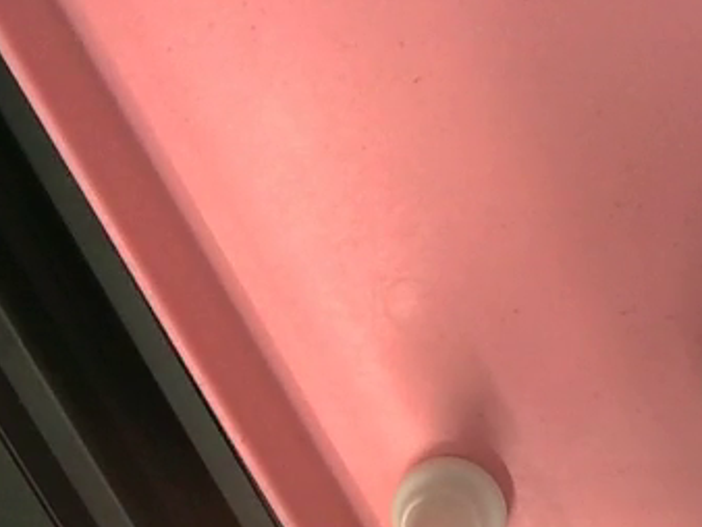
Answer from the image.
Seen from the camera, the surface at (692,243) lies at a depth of 115 mm.
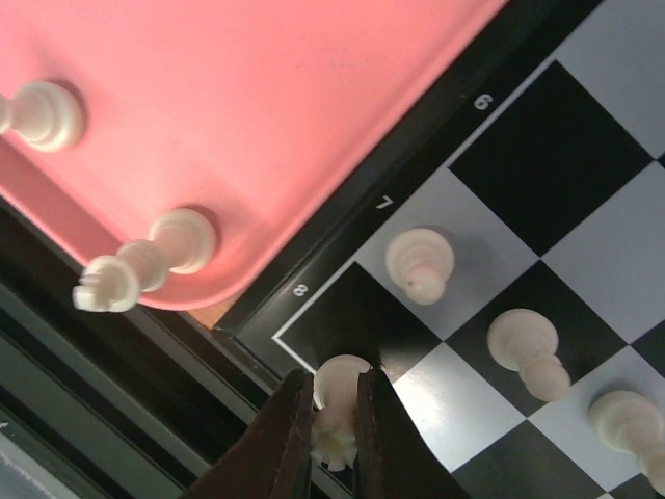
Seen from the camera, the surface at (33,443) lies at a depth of 162 mm.
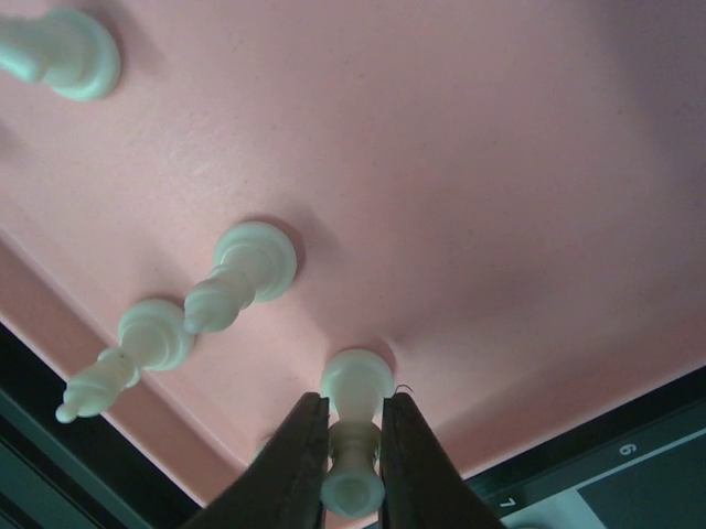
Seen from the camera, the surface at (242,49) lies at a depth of 91 mm.
